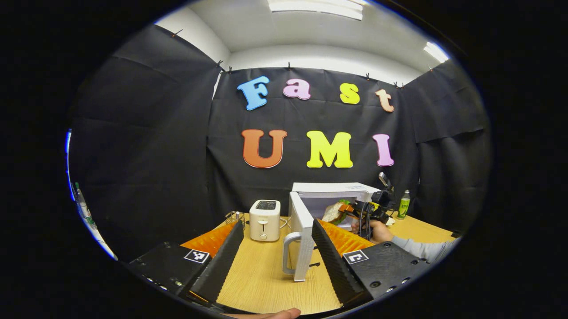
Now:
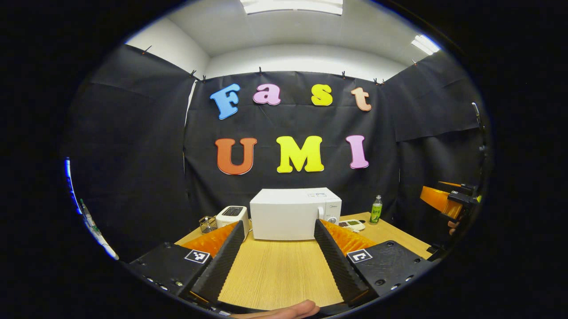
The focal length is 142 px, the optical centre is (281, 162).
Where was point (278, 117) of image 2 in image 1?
[308, 112]
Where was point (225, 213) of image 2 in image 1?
[258, 207]
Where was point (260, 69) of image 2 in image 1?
[289, 64]
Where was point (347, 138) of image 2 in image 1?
[373, 136]
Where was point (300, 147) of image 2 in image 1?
[330, 142]
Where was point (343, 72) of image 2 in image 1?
[367, 74]
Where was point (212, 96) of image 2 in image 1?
[239, 87]
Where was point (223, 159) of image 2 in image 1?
[250, 150]
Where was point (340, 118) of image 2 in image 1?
[367, 116]
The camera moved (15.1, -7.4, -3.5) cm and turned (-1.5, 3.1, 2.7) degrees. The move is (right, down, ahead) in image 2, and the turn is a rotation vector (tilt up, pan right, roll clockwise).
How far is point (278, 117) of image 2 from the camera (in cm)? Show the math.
Same point in image 1: (308, 112)
Lens distortion: too large to triangulate
Estimated depth ≈ 99.4 cm
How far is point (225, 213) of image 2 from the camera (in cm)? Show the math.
Same point in image 1: (258, 207)
Lens distortion: too large to triangulate
Estimated depth ≈ 58.4 cm
